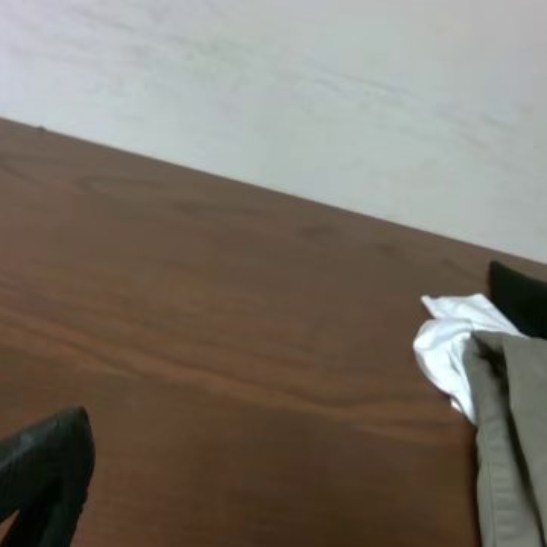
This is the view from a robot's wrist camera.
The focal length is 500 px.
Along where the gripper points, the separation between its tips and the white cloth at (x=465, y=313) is 33.7 centimetres.
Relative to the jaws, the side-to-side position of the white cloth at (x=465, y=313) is 12.2 centimetres to the right.
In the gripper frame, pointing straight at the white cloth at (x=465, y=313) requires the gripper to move down.
